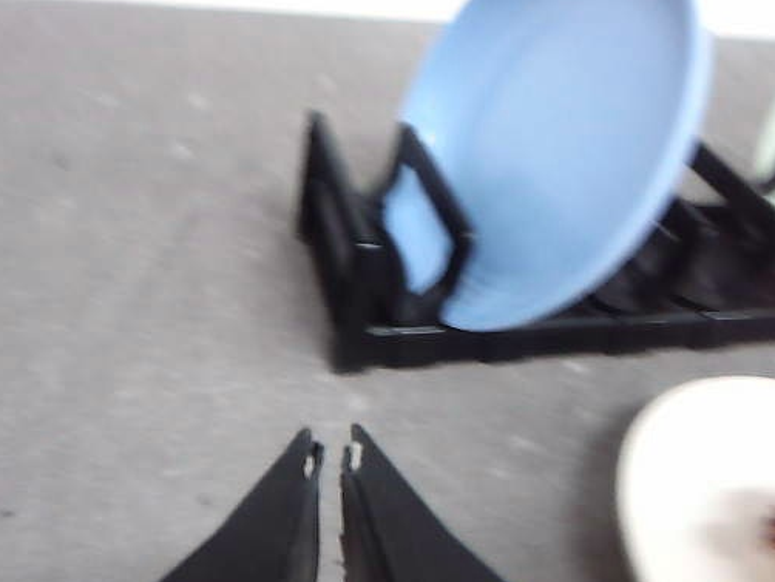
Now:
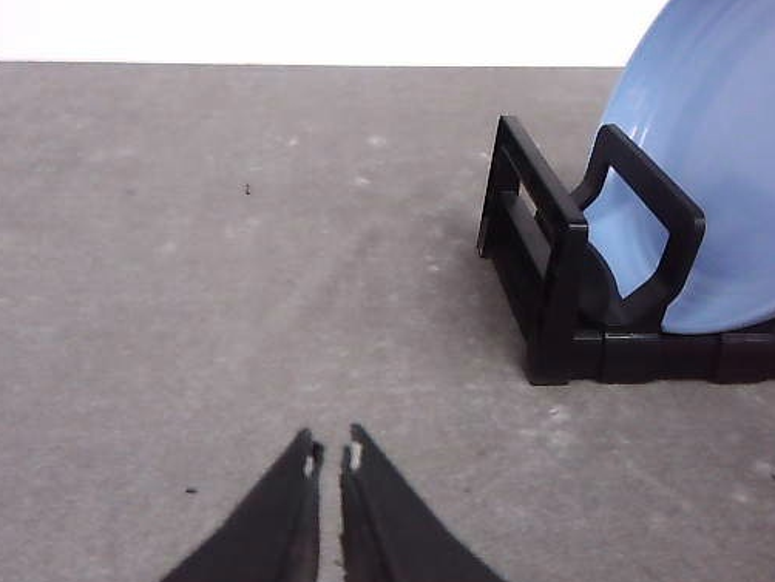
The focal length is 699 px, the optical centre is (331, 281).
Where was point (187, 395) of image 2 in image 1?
[1, 410]
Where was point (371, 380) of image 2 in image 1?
[188, 381]
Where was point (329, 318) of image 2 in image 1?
[148, 314]
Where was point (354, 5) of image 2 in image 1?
out of view
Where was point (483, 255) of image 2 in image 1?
[300, 239]
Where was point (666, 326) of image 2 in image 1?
[446, 321]
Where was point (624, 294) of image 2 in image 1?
[413, 289]
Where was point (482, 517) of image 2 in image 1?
hidden
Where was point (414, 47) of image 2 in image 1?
out of view
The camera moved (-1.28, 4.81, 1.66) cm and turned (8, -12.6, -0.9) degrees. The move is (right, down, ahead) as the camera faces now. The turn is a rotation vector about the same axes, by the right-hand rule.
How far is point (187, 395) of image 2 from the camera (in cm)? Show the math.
Same point in image 1: (1, 410)
Lens distortion: small
Without the rotation = (1, 410) rotated by (-8, 12.6, 0.9) degrees = (164, 497)
Shift in y = 497 - 395 = 102 px
Pixels from centre = 497 - 281 = 216 px
Depth = (focal length * move down - pixels from centre * move ahead) / shift = (699 * 4.81 - 216 * 1.66) / 102 = (3362.19 - 358.56) / 102 = 3003.63 / 102 = 29.4 cm
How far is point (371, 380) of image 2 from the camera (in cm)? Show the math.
Same point in image 1: (188, 381)
Lens distortion: small
Without the rotation = (188, 381) rotated by (-8, 12.6, 0.9) degrees = (340, 479)
Shift in y = 479 - 380 = 99 px
Pixels from centre = 479 - 281 = 198 px
Depth = (focal length * move down - pixels from centre * move ahead) / shift = (699 * 4.81 - 198 * 1.66) / 99 = (3362.19 - 328.68) / 99 = 3033.51 / 99 = 30.6 cm
